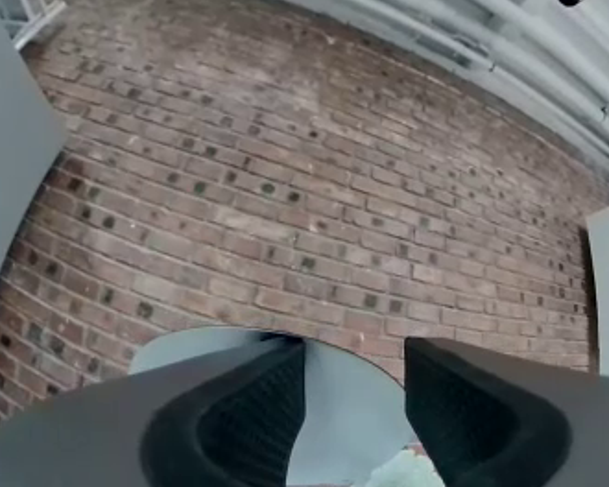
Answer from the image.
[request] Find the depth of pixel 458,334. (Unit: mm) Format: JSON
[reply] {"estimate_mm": 782}
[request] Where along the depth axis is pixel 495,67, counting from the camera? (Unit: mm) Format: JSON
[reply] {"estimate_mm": 1009}
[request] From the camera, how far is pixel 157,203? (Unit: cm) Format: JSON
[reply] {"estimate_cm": 73.7}
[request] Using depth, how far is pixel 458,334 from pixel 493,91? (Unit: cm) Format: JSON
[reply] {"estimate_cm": 134.2}
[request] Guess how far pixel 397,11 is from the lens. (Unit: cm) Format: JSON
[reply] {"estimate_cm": 93.2}
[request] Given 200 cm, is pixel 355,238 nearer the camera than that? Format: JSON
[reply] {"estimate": true}
